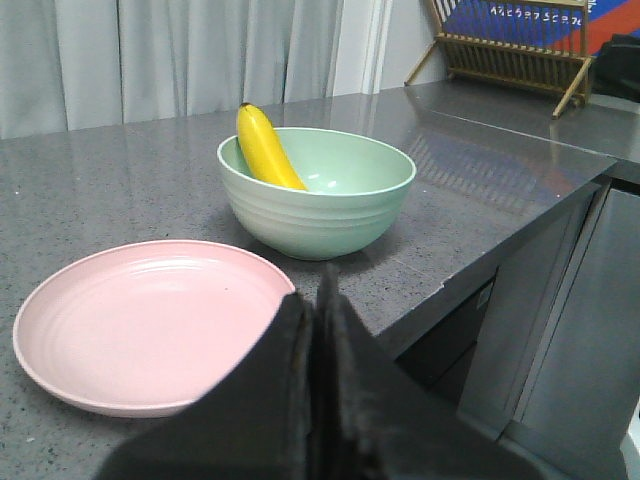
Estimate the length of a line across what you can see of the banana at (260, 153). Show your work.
Physical size ≈ 3.9 cm
Edge pixels: (247, 161), (280, 143)
Size in pixels = √((280 - 247)² + (161 - 143)²) = 38 px
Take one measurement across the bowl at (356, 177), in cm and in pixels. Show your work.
Physical size ≈ 16.3 cm
Edge pixels: (227, 194), (405, 194)
Size in pixels = 405 - 227 = 178 px
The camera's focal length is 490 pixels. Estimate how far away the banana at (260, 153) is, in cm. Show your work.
Depth = focal length × physical size / size in pixels = 490 × 3.9 / 38 = 50.3 cm
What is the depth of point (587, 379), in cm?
113.5
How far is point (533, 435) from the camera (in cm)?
128.8
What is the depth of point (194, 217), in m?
0.557
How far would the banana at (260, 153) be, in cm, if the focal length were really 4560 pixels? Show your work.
Depth = focal length × physical size / size in pixels = 4560 × 3.9 / 38 = 468.0 cm
